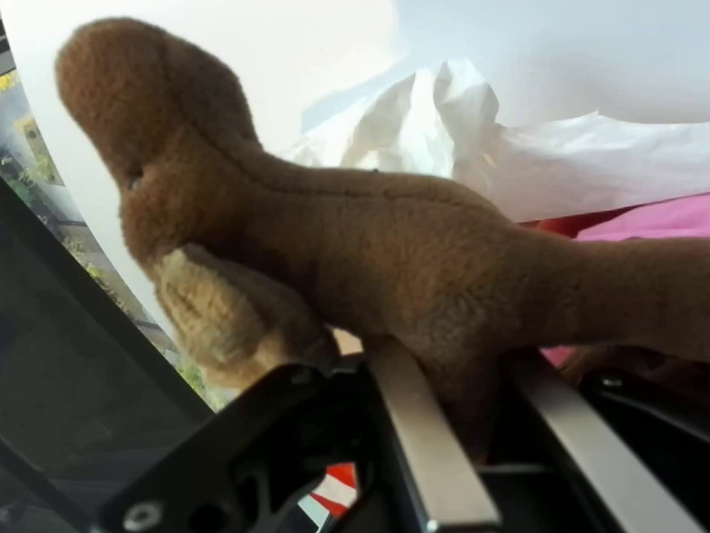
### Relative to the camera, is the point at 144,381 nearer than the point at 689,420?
No.

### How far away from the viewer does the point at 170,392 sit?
Roughly 128 cm.

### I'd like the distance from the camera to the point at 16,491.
Roughly 105 cm.

